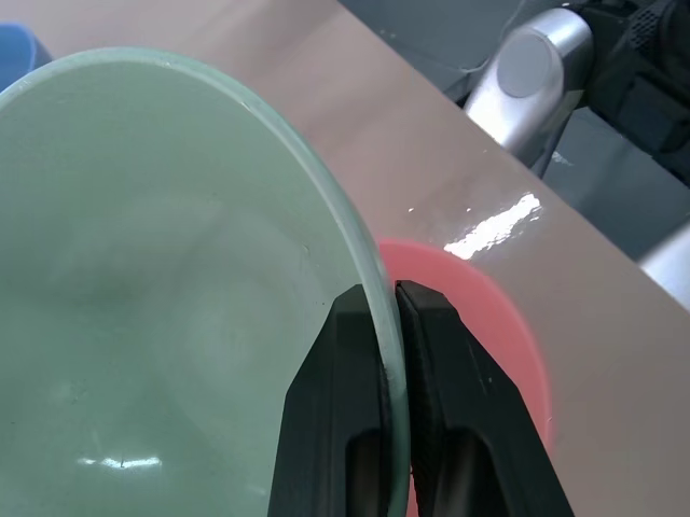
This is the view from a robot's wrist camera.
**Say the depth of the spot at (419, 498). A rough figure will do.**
Approx. 6 cm.

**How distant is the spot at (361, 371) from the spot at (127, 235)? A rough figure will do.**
Approx. 10 cm.

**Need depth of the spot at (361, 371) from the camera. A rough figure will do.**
Approx. 6 cm.

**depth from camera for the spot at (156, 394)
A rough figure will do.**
Approx. 14 cm.

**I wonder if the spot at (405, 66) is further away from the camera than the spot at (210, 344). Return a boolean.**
True

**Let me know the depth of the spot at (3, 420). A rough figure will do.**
Approx. 13 cm.

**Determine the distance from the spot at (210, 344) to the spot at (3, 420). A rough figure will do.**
Approx. 7 cm.

